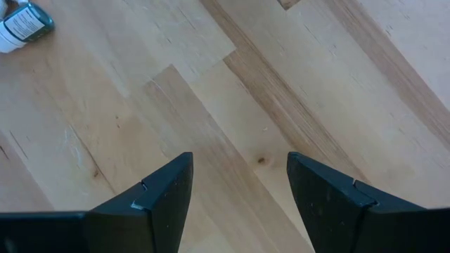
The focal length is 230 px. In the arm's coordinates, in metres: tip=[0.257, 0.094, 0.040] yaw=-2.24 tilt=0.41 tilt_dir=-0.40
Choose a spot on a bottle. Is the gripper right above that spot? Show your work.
Bottle: pixel (20, 25)
Spot straight below the gripper: (247, 155)
Error right in the image ~ -0.154 m
Error up in the image ~ 0.088 m
Image right, in the arm's axes = (cos(yaw), sin(yaw)) = (cos(-2.24), sin(-2.24)) = (-0.620, -0.784)
Image up, in the arm's axes = (-sin(yaw), cos(yaw)) = (0.784, -0.620)
Move = error right * image right + error up * image up = -0.154 * (-0.620, -0.784) + 0.088 * (0.784, -0.620) = (0.164, 0.066) m
Target = tip + move = (0.257, 0.094) + (0.164, 0.066) = (0.421, 0.160) m
Length of the move = sqrt(0.164**2 + 0.066**2) = 0.177 m
Lined up (within 0.02 m)? 0.177 >= 0.02, so no
